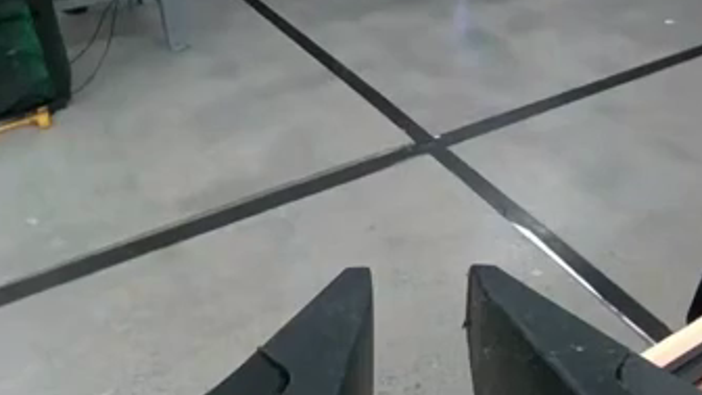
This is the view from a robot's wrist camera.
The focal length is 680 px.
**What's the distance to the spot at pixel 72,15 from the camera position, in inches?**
Around 133 in

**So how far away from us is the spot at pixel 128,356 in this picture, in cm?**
Around 169 cm

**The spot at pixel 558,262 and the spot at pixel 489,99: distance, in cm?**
Around 96 cm

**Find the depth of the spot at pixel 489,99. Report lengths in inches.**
Around 107 in

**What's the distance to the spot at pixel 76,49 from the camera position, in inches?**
Around 122 in

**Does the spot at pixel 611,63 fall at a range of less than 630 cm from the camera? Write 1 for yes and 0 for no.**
1

